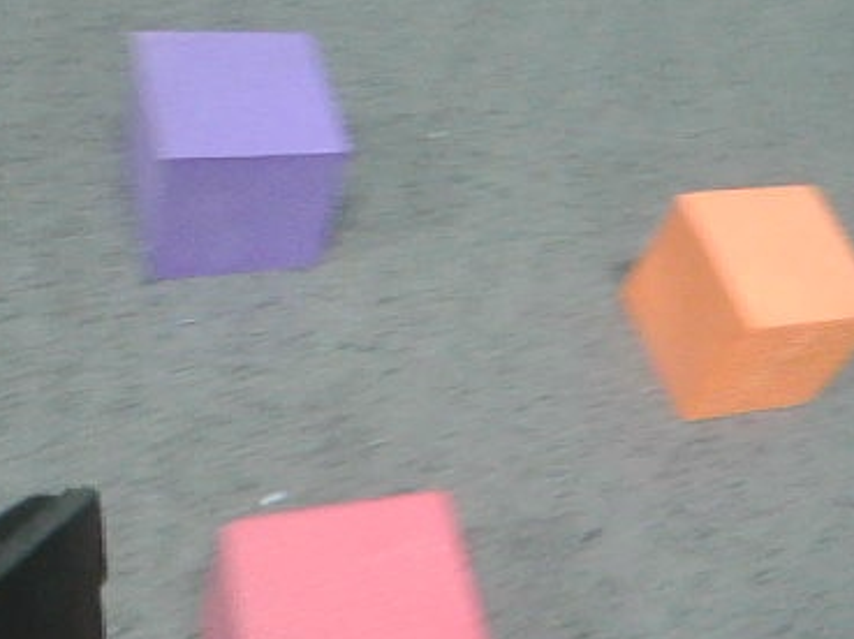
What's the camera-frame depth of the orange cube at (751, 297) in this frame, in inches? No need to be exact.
15 in
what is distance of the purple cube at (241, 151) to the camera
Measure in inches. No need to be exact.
14 in
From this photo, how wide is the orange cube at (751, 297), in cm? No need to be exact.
8 cm
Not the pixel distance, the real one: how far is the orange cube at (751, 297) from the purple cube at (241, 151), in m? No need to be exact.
0.18 m
